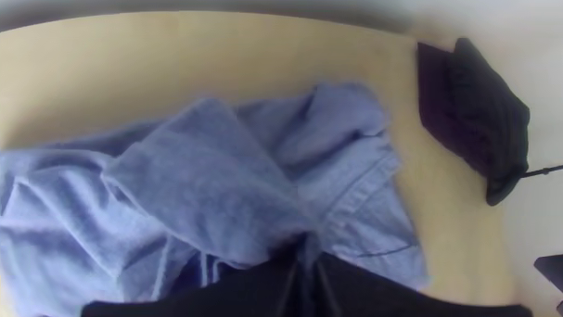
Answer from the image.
* **lens-to-spot at column 308, row 5 distance:** 52.8 cm
* **estimated depth of the spot at column 556, row 240:** 118.6 cm
* **distance camera to the spot at column 135, row 22:** 25.3 cm
